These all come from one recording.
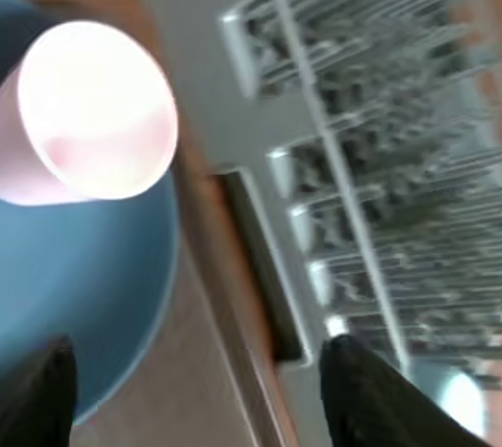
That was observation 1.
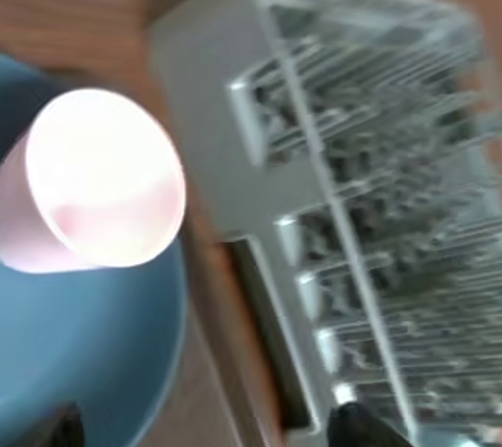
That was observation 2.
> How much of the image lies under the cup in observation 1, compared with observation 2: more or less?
More.
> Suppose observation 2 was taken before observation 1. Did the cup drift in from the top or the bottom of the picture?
The bottom.
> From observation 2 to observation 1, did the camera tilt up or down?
Down.
